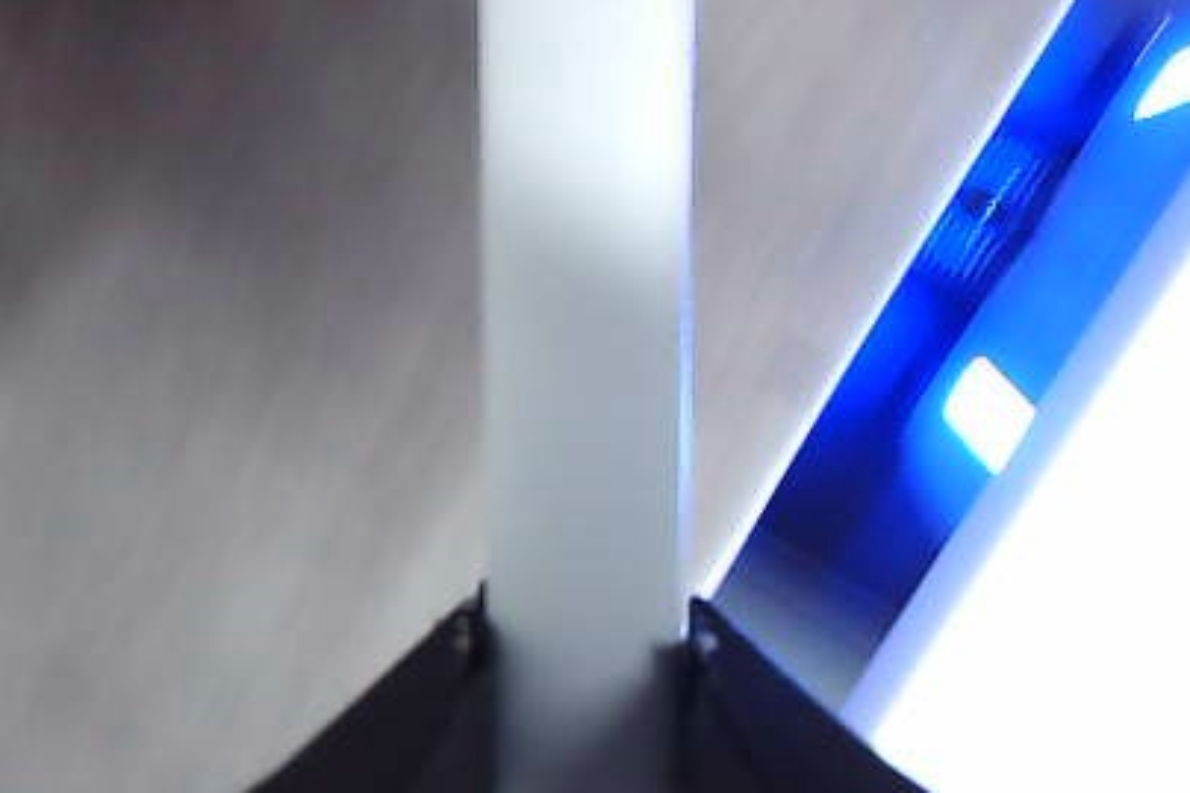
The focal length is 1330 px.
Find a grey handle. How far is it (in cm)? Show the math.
Pixel: (584, 254)
Opposite edges: (488, 371), (692, 371)
Size in pixels = 692 - 488 = 204 px
Real size ~ 1.7 cm
Distance from the camera = focal length * real size / size in pixels = 1330 * 1.7 / 204 = 11.1 cm
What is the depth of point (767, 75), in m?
0.227
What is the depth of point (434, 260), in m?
0.233
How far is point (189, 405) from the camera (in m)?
0.238
